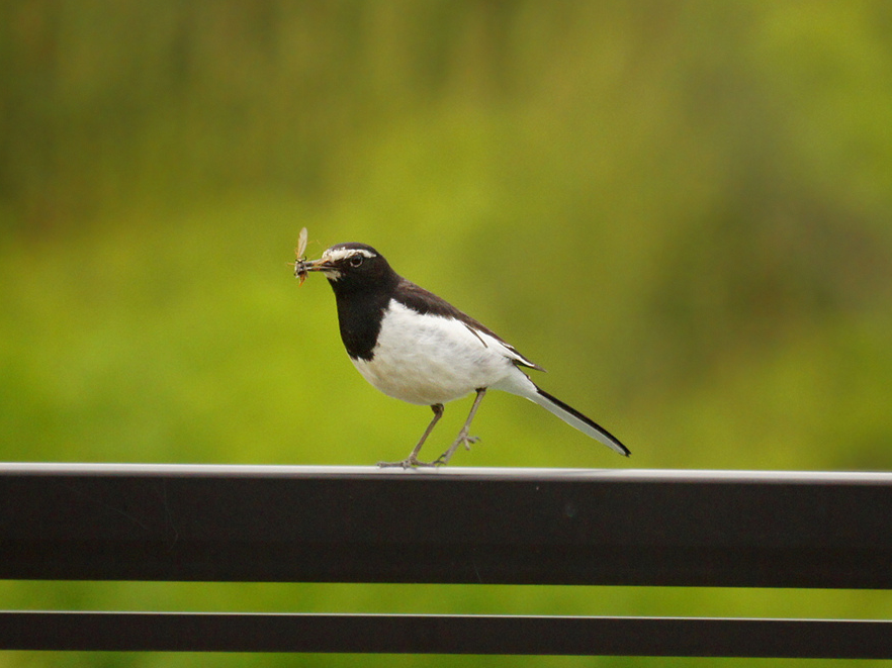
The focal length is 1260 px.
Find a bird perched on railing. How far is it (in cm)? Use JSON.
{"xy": [425, 348], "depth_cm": 62.3}
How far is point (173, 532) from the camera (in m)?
0.506
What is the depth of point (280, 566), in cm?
50.7
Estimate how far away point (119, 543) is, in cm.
50.6
